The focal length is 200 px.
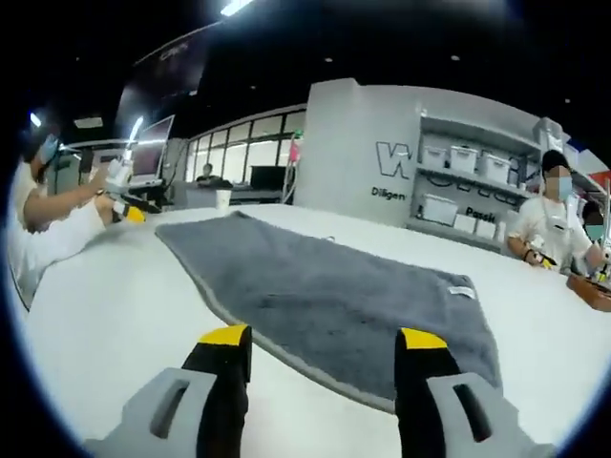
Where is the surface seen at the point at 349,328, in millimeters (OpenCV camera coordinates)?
(33, 92, 189)

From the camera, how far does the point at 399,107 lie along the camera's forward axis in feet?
7.127

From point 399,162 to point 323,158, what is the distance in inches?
43.11

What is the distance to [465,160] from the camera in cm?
141.7

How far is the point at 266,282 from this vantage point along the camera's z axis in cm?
26.3

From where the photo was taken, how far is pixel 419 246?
609mm

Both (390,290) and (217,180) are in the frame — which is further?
(217,180)

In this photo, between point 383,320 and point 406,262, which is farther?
point 406,262

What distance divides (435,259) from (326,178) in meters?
2.541

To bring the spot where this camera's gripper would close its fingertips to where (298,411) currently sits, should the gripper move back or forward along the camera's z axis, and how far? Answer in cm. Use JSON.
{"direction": "back", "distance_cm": 2.8}

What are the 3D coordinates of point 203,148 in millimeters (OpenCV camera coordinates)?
(-3793, -3013, 5533)

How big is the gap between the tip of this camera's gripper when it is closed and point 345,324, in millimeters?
77

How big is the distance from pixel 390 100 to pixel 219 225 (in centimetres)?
284.6

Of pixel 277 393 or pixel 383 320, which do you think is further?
pixel 383 320

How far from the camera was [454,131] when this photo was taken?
165.6cm

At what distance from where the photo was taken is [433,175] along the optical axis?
2.131m

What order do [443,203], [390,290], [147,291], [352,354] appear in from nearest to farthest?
[352,354] < [147,291] < [390,290] < [443,203]

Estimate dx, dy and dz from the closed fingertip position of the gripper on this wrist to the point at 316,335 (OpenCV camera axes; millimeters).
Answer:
(-12, 38, 50)

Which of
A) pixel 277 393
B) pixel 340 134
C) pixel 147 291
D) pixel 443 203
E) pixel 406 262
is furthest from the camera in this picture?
pixel 340 134

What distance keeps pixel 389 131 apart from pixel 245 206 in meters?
2.255

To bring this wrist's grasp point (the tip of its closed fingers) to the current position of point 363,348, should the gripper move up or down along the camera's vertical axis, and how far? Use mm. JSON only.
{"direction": "down", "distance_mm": 46}

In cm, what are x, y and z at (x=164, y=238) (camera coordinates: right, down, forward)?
(-35.4, 0.0, 37.4)

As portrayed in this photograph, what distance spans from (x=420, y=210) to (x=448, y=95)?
68.05 inches

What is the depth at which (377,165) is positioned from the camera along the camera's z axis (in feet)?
8.209

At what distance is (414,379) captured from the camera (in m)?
0.068

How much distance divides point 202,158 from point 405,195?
6.272 meters

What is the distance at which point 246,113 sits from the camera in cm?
404.7
